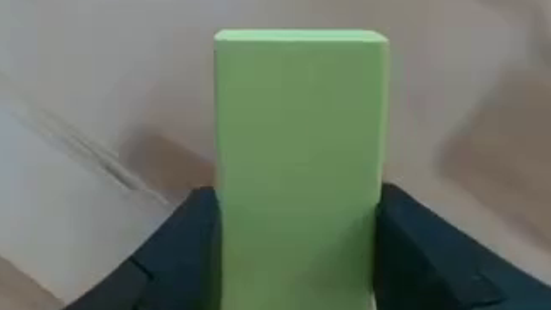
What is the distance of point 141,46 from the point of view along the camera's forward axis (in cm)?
12.8

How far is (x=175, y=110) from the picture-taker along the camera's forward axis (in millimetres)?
131

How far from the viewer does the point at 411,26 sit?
122 millimetres

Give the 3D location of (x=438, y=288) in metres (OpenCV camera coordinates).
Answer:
(0.021, 0.017, 0.073)

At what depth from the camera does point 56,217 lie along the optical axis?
14.0 cm

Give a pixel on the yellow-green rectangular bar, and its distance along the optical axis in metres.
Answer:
(299, 192), 0.094 metres

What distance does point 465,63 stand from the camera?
4.85 inches

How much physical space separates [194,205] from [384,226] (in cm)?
3.2

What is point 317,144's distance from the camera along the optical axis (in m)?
0.09

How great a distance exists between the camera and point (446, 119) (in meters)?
0.13

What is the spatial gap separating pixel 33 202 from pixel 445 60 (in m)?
0.11

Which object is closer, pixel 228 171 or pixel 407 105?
pixel 228 171

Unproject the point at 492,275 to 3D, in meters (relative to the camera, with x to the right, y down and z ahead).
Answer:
(0.027, 0.015, 0.073)

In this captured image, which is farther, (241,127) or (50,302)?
(50,302)

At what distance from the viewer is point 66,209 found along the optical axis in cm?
13.9

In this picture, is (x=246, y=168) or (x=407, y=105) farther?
(x=407, y=105)

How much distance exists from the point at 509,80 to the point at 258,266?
0.231 ft

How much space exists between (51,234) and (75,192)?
1.4 cm
